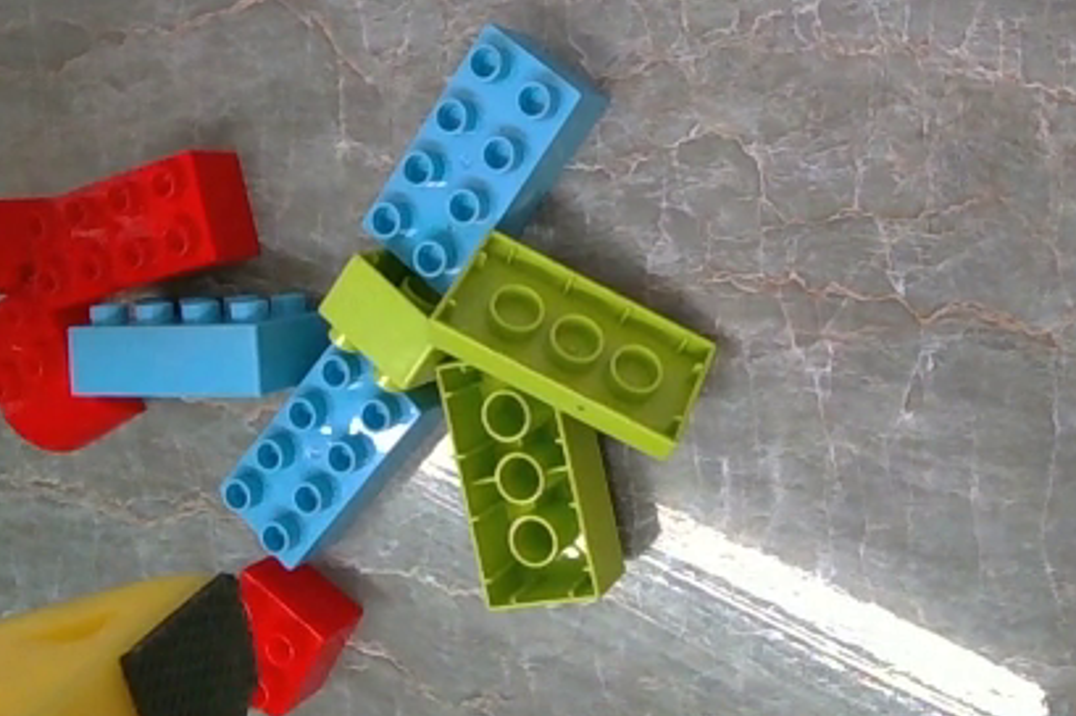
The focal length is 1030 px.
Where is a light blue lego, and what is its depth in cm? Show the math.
Location: (343, 435)
Opposite edges: (279, 414), (376, 490)
Size in the image = √((376 − 279)² + (490 − 414)²) = 123 px
Real size ≈ 3.3 cm
Distance = focal length × real size / size in the image = 1030 × 3.3 / 123 = 27.6 cm
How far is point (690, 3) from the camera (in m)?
0.260
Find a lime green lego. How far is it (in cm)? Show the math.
Location: (535, 488)
Opposite edges: (465, 493), (604, 463)
Size in the image = √((604 − 465)² + (493 − 463)²) = 142 px
Real size ≈ 3.7 cm
Distance = focal length × real size / size in the image = 1030 × 3.7 / 142 = 26.8 cm
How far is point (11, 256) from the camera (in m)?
0.293
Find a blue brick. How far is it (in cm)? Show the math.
Location: (516, 111)
Opposite edges: (408, 267), (552, 56)
Size in the image = √((552 − 408)² + (267 − 56)²) = 255 px
Real size ≈ 6.4 cm
Distance = focal length × real size / size in the image = 1030 × 6.4 / 255 = 25.9 cm
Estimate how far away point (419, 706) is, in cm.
29.3
